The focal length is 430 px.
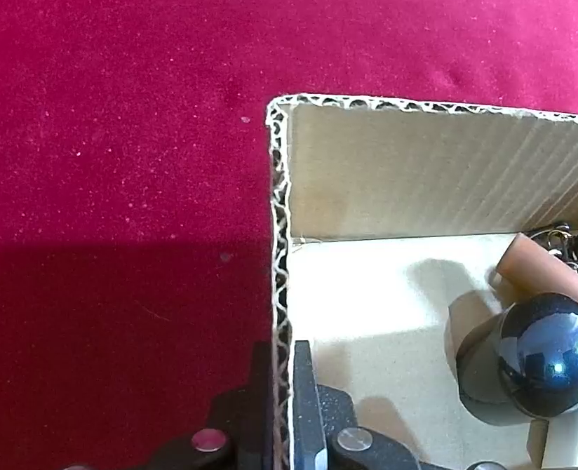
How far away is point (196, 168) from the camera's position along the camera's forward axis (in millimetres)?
162

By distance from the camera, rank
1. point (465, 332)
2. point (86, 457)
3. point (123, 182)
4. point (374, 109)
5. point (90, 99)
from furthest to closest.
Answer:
1. point (90, 99)
2. point (123, 182)
3. point (465, 332)
4. point (86, 457)
5. point (374, 109)

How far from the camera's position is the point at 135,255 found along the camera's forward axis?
0.476ft

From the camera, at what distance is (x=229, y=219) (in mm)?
152

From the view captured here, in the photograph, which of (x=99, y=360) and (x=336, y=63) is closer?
(x=99, y=360)

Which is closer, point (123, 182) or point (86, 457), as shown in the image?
point (86, 457)

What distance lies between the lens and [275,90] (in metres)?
0.180

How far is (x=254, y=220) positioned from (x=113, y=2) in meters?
0.177

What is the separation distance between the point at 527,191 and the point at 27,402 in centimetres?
18.2

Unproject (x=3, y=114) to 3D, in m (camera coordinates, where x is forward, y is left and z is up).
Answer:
(0.177, 0.144, 0.062)

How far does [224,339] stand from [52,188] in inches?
3.80

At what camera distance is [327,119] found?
9.4 centimetres

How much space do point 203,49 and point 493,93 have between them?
0.144 meters

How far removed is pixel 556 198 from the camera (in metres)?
0.128

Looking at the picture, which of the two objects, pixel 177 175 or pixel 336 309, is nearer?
pixel 336 309

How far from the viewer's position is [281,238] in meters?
0.076

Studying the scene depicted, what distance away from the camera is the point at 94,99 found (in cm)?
17.9

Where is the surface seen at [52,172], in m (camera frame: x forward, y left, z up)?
(0.161, 0.100, 0.027)

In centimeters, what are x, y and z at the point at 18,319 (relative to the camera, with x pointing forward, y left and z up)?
(13.2, 9.9, -3.1)

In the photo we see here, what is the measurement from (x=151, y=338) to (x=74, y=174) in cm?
7.8

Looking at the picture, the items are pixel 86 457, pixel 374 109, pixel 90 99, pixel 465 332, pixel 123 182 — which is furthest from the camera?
pixel 90 99

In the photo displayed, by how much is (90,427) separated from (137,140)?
113mm

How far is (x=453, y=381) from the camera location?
0.127 metres
